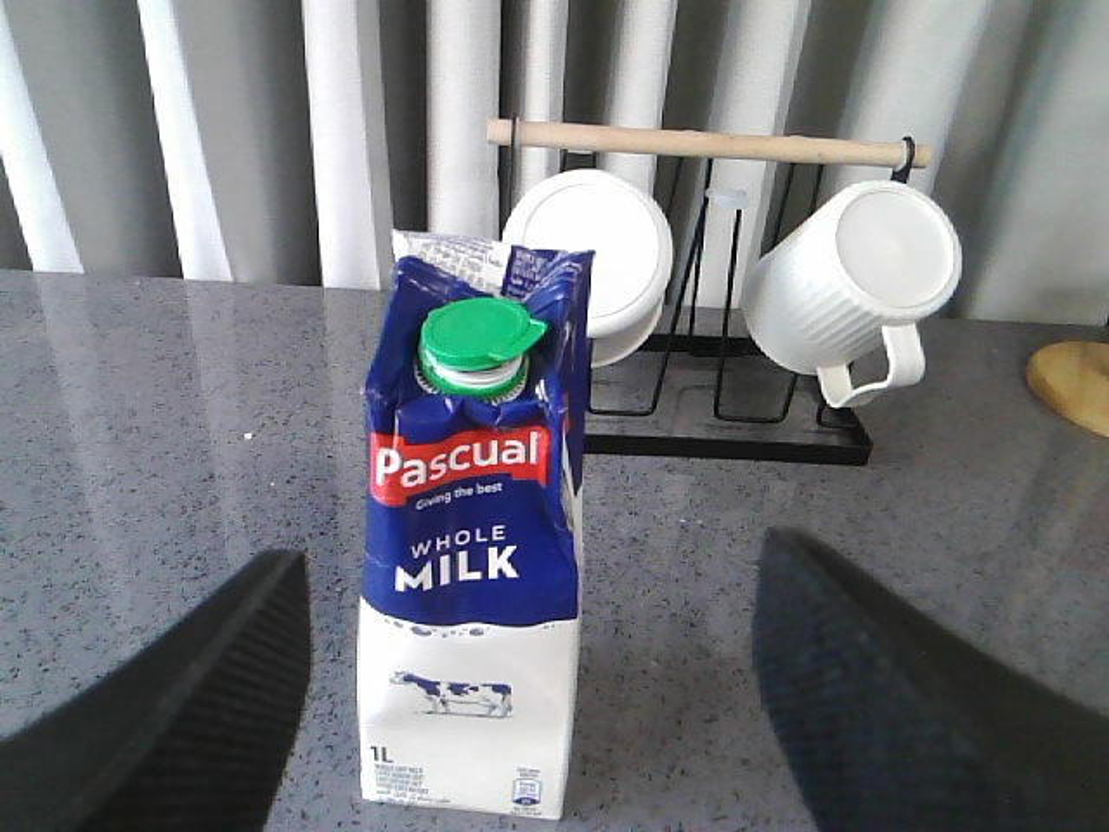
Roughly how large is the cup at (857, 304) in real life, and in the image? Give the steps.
Actual size ≈ 11.5 cm
Opposite edges: (785, 366), (950, 224)
Apparent size = √((950 − 785)² + (366 − 224)²) = 218 px
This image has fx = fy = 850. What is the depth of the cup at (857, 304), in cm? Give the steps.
Distance = focal length × actual size ÷ apparent size = 850 × 11.5 ÷ 218 = 44.8 cm
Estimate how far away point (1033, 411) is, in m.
0.58
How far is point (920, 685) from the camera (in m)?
0.07
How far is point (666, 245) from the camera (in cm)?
41.8
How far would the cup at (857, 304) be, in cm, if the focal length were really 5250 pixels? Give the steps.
Distance = focal length × actual size ÷ apparent size = 5250 × 11.5 ÷ 218 = 276.9 cm
